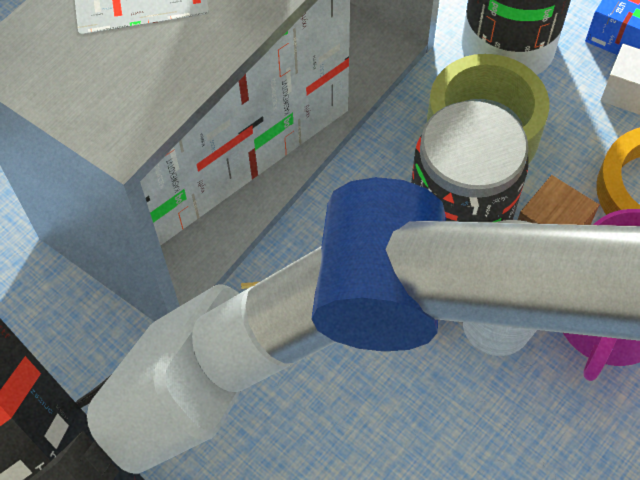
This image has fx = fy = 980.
Judging by depth only, is the spot at pixel (350, 42) nearer to the viewer than the spot at pixel (35, 352)? (Y/N)
Answer: N.
Compute the depth of the spot at pixel (403, 163) in camera coordinates. (in centimetres)
Answer: 85.7 cm.
From where this photo was taken, how far away is the spot at pixel (267, 267) (centimetres)?
Answer: 80.8 cm.
How far does the camera sit from the spot at pixel (75, 389) (centimetres)?
Answer: 75.9 cm.
Please verify whether the lens is less than 34 cm from the spot at pixel (81, 302). (Y/N)
Answer: N.
Give me the depth of the spot at pixel (315, 167). (in centimetres)
Answer: 84.2 cm.
